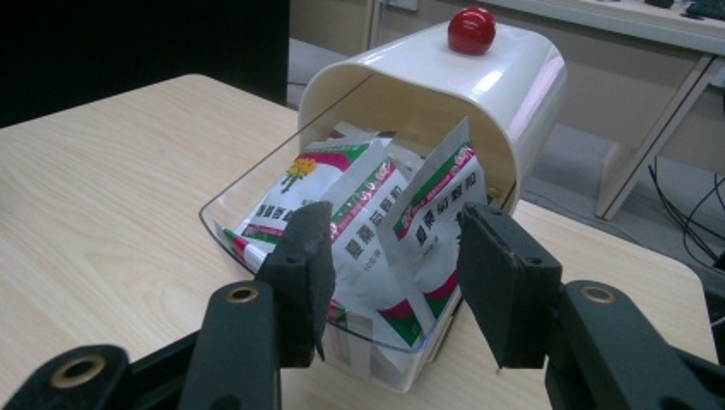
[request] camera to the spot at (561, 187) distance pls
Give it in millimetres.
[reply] 1664 mm
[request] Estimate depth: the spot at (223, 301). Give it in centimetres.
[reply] 6.5 cm
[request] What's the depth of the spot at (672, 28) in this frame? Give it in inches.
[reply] 43.5 in
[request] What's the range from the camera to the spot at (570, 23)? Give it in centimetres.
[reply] 123.3 cm
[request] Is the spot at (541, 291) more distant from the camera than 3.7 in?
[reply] No
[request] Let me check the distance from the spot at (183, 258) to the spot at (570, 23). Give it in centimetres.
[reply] 140.4 cm
